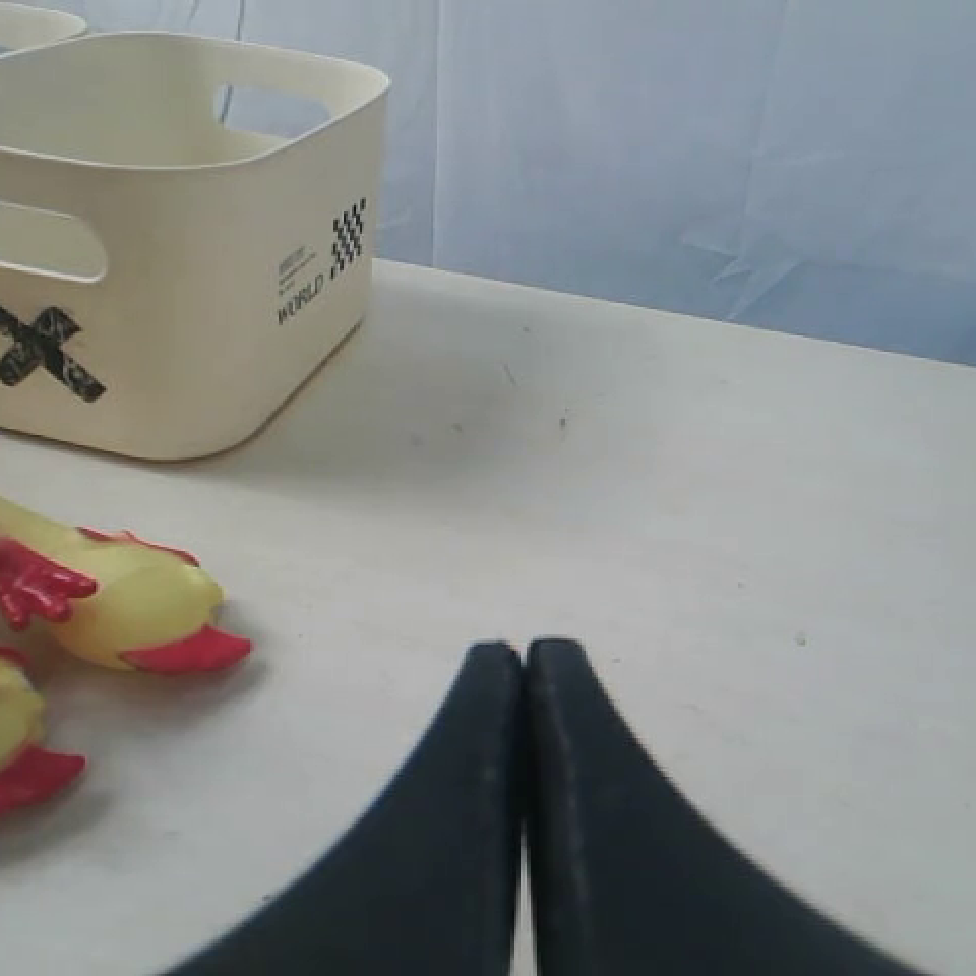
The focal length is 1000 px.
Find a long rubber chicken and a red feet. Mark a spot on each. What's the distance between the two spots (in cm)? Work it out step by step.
Long rubber chicken: pixel (123, 600), depth ≈ 33.0 cm
Red feet: pixel (27, 584), depth ≈ 30.8 cm
Offset across the image ≈ 2.2 cm
Depth offset = 33.0 − 30.8 = 2.2 cm
Distance = √(offset across the image² + depth offset²) = √(2.2² + 2.2²) = 3.1 cm
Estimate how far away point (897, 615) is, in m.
0.415
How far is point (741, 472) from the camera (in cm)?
50.0
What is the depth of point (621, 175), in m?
0.758
